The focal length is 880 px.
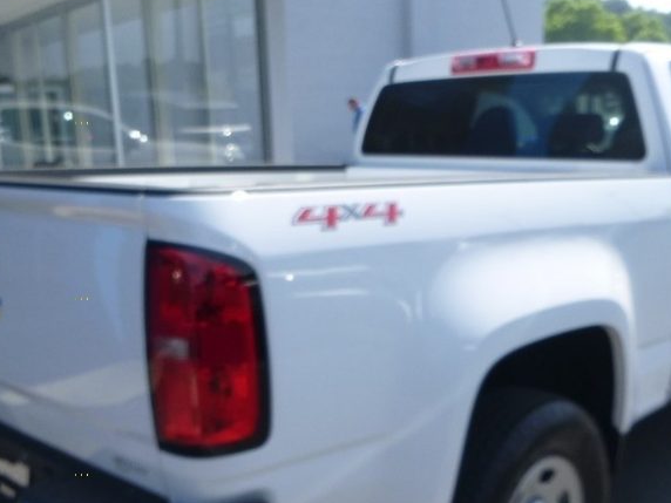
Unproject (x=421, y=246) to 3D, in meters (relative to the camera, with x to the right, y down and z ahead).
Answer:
(0.22, -0.01, 2.25)

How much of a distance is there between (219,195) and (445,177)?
962 mm

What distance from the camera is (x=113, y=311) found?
2082 mm

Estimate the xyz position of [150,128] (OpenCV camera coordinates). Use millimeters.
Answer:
(-1944, -1293, 9629)

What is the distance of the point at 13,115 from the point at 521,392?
332 inches

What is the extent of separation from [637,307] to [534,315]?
692 mm

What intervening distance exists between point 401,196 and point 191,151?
7.83 metres

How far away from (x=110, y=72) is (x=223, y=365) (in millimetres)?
7773

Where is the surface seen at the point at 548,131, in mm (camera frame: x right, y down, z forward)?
(932, -523, 3840)

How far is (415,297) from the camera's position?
2.22 meters

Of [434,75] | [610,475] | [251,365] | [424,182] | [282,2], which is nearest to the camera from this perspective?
[251,365]

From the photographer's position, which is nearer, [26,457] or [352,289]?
[352,289]

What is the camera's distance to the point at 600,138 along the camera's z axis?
12.0 ft

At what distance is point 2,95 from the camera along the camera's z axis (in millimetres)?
9969

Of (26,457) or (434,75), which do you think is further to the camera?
(434,75)

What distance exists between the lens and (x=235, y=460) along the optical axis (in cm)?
198

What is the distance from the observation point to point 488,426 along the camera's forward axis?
2.54m

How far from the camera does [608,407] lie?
3.03 metres

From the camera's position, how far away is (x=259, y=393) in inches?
77.6

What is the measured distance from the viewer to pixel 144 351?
6.59 ft

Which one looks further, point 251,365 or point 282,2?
point 282,2

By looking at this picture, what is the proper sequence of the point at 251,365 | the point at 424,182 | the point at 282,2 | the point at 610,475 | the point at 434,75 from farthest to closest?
the point at 282,2 > the point at 434,75 > the point at 610,475 > the point at 424,182 > the point at 251,365

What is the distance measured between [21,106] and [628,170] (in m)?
7.98
